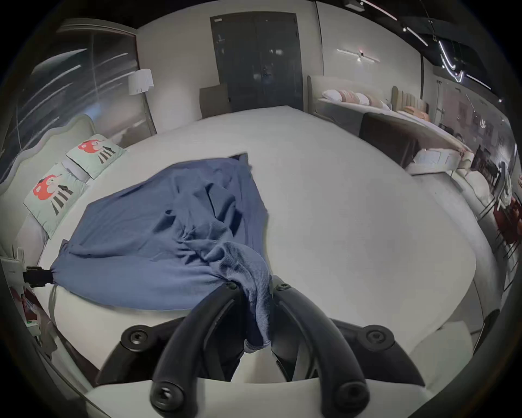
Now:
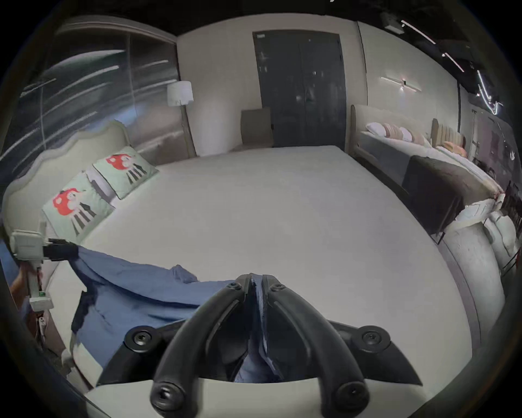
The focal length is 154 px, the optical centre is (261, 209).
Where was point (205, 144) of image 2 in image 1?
[166, 125]
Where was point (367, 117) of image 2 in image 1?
[323, 86]
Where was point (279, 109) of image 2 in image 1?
[236, 86]
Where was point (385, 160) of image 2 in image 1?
[341, 121]
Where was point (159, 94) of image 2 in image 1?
[121, 86]
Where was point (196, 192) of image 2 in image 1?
[163, 148]
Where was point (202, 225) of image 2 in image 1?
[170, 159]
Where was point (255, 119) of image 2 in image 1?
[214, 96]
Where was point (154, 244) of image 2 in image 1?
[129, 183]
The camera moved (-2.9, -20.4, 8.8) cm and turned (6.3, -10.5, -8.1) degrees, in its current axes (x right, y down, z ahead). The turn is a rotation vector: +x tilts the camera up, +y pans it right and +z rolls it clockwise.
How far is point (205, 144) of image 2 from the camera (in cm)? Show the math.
Same point in image 1: (166, 125)
Lens distortion: too large to triangulate
Depth by eye ≈ 251.1 cm
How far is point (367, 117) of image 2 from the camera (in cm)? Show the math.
Same point in image 1: (323, 86)
Lens distortion: too large to triangulate
Depth by eye ≈ 185.4 cm
